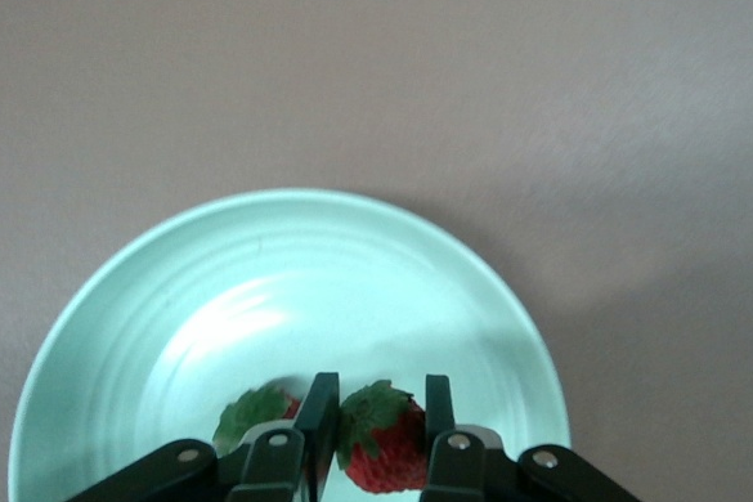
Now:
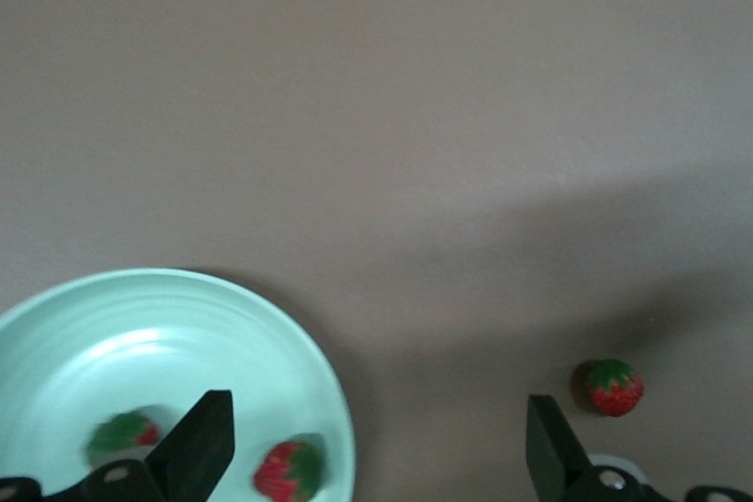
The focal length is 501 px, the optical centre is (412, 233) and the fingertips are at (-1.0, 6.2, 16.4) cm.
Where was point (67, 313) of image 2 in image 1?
[161, 272]
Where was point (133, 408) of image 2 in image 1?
[264, 384]
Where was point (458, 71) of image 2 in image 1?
out of view
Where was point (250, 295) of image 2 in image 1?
[391, 212]
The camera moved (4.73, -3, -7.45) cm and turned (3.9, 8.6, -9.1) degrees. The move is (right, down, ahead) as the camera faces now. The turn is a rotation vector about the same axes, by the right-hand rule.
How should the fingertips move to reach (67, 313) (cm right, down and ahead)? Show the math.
Match in image 1: (161, 272)
Lens distortion: small
Without the rotation = (161, 272) rotated by (-3.9, -8.6, 9.1) degrees = (51, 261)
Parallax in y = 261 - 313 = -52 px
Pixels from centre = 261 - 233 = 28 px
Depth = (focal length × move down - pixels from centre × move ahead) / parallax = (501 × (-3) - 28 × (-7.45)) / (-52) = (-1503 - (-208.6)) / (-52) = -1294.4 / (-52) = 24.9 cm
Right of the camera ≈ -17.4 cm
Down from the camera ≈ 4.0 cm
From the fingertips = (right, down, depth) - fingertips = (-17.4, 4.0, 24.9) - (-1.0, 6.2, 16.4) = (-16.4, -2.2, 8.5) cm
Between the fingers? no
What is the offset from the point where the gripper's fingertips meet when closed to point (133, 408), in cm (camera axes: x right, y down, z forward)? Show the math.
Match in image 1: (264, 384)
Lens distortion: small, but there's too little parallax to triangulate reliably
Estimated depth ≈ 25.8 cm
Right of the camera ≈ -14.5 cm
Down from the camera ≈ 9.1 cm
From the fingertips = (right, down, depth) - fingertips = (-14.5, 9.1, 25.8) - (-1.0, 6.2, 16.4) = (-13.5, 2.9, 9.4) cm
Between the fingers? no
